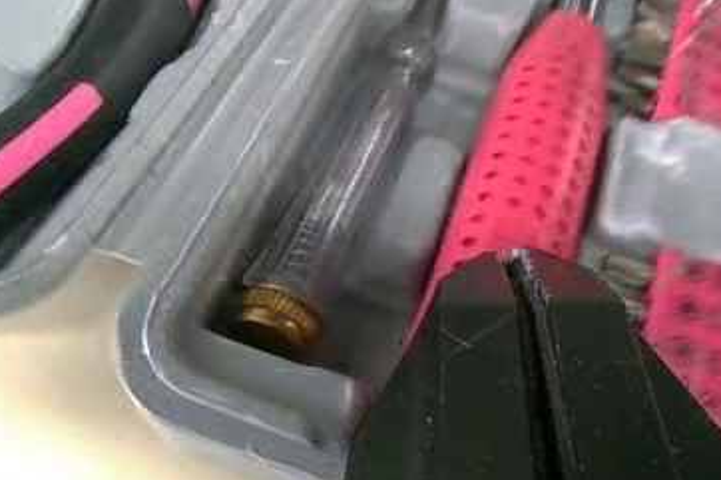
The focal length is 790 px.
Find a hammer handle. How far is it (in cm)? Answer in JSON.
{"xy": [534, 170], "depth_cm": 13.5}
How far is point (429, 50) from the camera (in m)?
0.154
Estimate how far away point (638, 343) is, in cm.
7.3
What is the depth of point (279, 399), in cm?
10.3
